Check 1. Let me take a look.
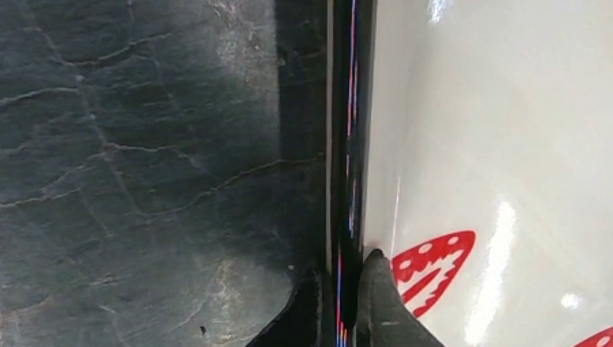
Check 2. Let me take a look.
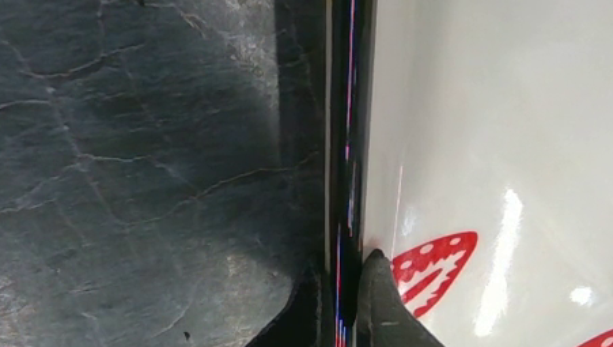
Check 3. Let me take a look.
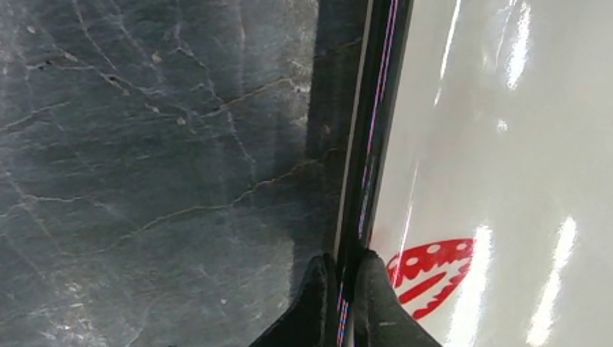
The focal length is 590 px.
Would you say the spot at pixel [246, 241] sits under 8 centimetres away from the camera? no
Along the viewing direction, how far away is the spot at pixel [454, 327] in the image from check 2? About 18.6 centimetres from the camera.
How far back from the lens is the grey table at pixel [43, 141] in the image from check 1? Close to 10.8 centimetres.
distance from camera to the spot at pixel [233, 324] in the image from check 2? Roughly 15.0 centimetres from the viewpoint.
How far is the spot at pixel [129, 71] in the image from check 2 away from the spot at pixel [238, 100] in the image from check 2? Close to 2.1 centimetres.
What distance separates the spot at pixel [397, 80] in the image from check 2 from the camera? Roughly 12.7 centimetres.
